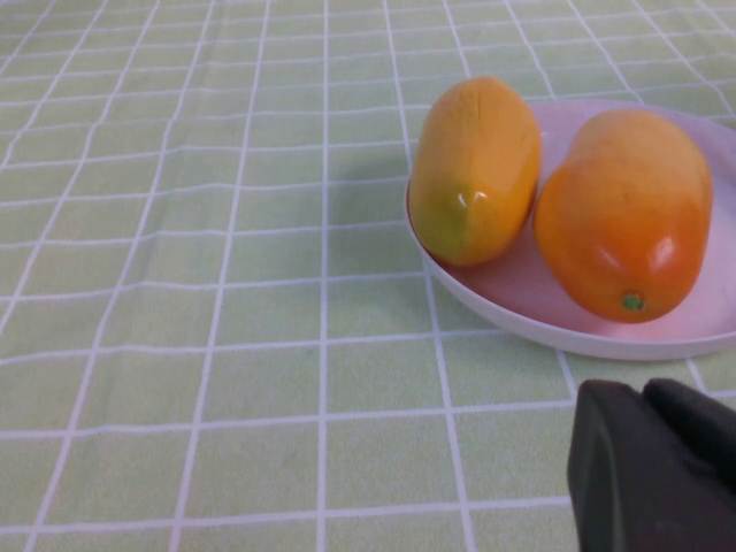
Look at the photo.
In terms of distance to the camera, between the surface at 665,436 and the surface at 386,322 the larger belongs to the surface at 386,322.
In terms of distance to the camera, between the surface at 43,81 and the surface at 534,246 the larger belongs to the surface at 43,81.
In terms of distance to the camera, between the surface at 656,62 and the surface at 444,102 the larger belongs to the surface at 656,62.
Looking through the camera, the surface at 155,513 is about 242 millimetres away.
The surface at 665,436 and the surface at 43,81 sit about 515 millimetres from each other.
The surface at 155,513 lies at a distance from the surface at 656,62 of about 419 millimetres.
